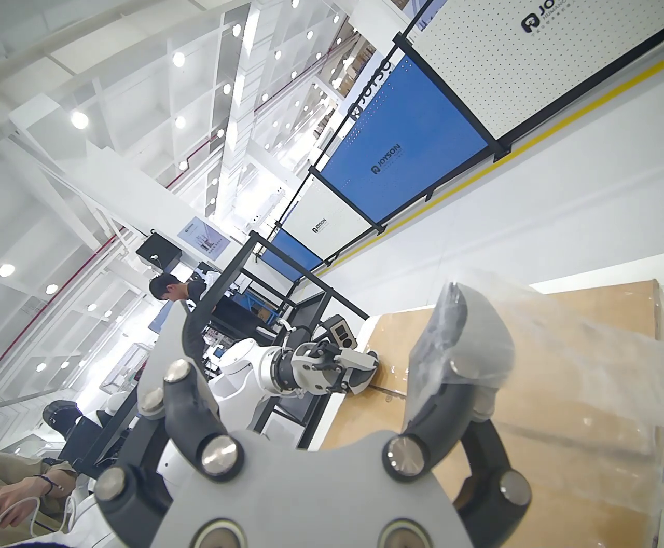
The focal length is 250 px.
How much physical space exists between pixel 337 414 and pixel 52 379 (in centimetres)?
598.5

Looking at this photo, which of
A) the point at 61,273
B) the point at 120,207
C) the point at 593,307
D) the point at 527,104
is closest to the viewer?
the point at 593,307

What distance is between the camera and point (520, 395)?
182mm

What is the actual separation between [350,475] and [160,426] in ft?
0.19

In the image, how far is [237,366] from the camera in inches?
15.95

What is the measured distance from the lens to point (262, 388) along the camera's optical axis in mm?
388

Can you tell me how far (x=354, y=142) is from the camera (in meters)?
2.29

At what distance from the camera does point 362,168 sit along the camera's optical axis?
2442 millimetres

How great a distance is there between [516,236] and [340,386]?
141.8 cm

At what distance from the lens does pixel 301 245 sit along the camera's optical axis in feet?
12.26

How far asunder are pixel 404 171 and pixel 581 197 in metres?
1.40

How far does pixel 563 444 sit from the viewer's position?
5.64 inches

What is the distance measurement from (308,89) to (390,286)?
5.05 metres

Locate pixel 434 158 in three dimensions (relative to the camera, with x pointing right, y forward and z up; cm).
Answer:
(92.6, 204.2, 97.5)

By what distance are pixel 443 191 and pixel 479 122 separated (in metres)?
0.64

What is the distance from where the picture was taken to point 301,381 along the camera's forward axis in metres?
0.35

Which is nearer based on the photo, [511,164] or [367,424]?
[367,424]

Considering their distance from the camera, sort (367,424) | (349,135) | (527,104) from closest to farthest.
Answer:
(367,424) < (527,104) < (349,135)

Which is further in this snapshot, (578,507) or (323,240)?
(323,240)

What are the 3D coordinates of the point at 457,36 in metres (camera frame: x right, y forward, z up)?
(0.834, 1.418, 1.490)

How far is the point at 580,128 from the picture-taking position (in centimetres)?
128.6

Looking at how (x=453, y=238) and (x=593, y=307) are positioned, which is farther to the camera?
(x=453, y=238)

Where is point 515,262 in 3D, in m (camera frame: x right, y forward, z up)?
(0.944, 1.199, 0.062)
